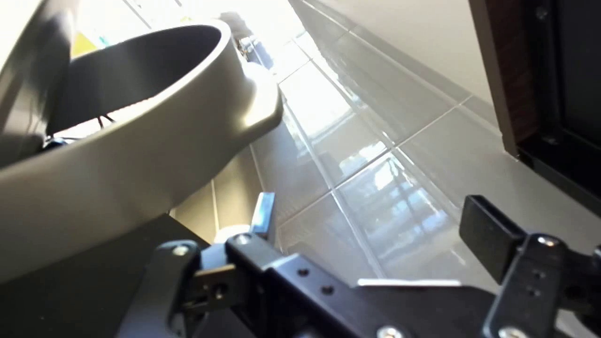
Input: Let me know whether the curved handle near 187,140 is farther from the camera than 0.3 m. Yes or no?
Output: no
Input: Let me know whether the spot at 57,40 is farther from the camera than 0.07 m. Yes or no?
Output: yes
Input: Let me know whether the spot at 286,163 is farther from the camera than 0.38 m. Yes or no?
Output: yes
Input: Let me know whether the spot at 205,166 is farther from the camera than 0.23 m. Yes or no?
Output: no
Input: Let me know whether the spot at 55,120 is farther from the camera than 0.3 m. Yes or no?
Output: no
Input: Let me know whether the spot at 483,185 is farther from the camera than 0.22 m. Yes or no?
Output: yes
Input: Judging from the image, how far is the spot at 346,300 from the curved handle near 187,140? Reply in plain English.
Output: The estimated distance from the curved handle near 187,140 to the spot at 346,300 is 0.07 m.
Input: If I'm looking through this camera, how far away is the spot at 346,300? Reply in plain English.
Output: Relative to the camera, the spot at 346,300 sits at a depth of 0.08 m.
